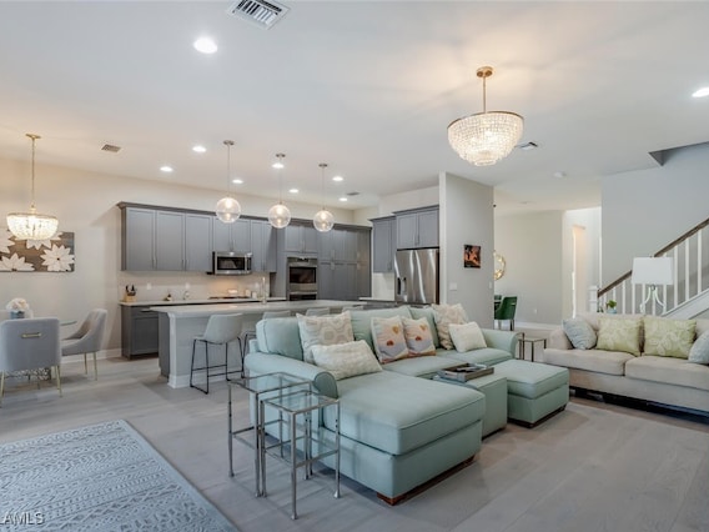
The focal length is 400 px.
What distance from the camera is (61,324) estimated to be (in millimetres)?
4402

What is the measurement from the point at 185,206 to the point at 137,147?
224 cm

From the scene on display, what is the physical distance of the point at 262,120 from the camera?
13.7 feet

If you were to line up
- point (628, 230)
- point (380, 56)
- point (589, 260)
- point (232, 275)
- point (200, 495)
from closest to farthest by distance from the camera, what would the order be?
point (200, 495) < point (380, 56) < point (628, 230) < point (232, 275) < point (589, 260)

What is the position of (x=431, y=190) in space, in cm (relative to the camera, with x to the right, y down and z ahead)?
(139, -137, 726)

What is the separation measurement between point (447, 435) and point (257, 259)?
6.02 m

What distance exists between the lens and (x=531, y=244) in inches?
408

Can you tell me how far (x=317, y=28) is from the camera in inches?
103

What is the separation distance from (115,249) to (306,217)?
12.4ft

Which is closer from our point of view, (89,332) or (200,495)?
(200,495)

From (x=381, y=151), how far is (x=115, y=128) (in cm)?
306

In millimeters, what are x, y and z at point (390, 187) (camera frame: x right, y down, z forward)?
(656, -1436, 7385)

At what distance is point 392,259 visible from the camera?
7.58 meters

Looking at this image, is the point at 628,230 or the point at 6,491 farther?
the point at 628,230

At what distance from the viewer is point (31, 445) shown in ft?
9.95

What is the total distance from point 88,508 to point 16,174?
5448 millimetres

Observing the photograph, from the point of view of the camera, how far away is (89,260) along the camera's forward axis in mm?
6265

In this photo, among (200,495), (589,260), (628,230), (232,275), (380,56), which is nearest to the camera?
(200,495)

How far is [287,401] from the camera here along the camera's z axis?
2734mm

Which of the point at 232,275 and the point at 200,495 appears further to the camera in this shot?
the point at 232,275

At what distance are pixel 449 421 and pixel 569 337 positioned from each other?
2.72m

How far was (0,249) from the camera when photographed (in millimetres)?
5516

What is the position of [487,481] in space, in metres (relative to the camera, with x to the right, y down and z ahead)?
(0.83, 1.34, 2.48)
